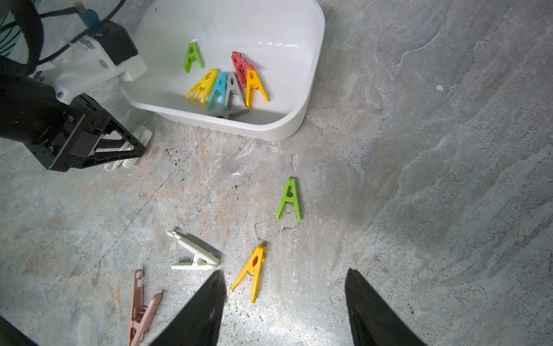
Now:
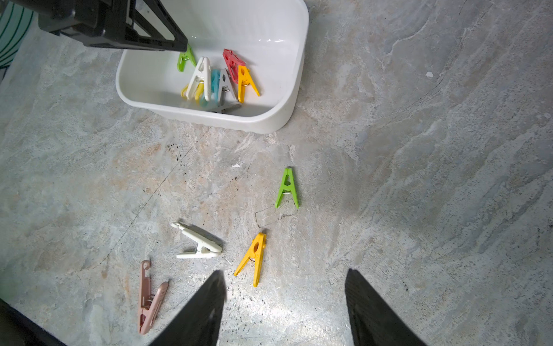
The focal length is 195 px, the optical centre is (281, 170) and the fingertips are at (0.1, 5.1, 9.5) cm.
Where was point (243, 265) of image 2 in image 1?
[241, 278]
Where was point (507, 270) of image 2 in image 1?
[518, 296]
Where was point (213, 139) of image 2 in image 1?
[214, 145]
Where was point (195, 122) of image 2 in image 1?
[198, 126]
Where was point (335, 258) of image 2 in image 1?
[338, 275]
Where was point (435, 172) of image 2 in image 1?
[444, 189]
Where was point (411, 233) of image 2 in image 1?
[417, 253]
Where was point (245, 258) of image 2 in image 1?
[243, 272]
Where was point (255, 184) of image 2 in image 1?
[256, 193]
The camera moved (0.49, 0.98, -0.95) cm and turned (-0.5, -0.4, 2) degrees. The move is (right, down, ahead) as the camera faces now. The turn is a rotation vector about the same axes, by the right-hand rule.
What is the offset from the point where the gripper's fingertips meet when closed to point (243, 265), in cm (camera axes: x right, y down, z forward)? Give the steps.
Match in image 1: (241, 278)
Lens distortion: small
Without the rotation = (241, 278) rotated by (0.5, 0.4, -2) degrees = (246, 277)
Shift in y = 277 - 265 = 12 px
Pixels from centre = 277 - 170 = 107 px
Depth = (focal length * move down - pixels from centre * move ahead) / shift = (195 * 0.98 - 107 * (-0.95)) / 12 = (191.1 - (-101.65)) / 12 = 292.75 / 12 = 24.4 cm
Right of the camera ~ -4.8 cm
Down from the camera ~ 11.0 cm
From the fingertips = (right, down, depth) - fingertips = (-4.8, 11.0, 24.4) - (0.1, 5.1, 9.5) = (-4.9, 5.9, 14.9) cm
Between the fingers? no
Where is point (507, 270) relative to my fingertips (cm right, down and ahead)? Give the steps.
Match in image 1: (518, 296)
Lens distortion: small
Without the rotation = (518, 296) rotated by (0.5, 0.4, -2) degrees = (524, 286)
Shift in x = 524 - 507 = 17 px
Pixels from centre = 524 - 281 = 243 px
Depth = (focal length * move right - pixels from centre * move ahead) / shift = (195 * 0.49 - 243 * (-0.95)) / 17 = (95.55 - (-230.85)) / 17 = 326.4 / 17 = 19.2 cm
Right of the camera ~ 22.4 cm
Down from the camera ~ 9.2 cm
From the fingertips = (right, down, depth) - fingertips = (22.4, 9.2, 19.2) - (0.1, 5.1, 9.5) = (22.3, 4.1, 9.7) cm
Between the fingers? no
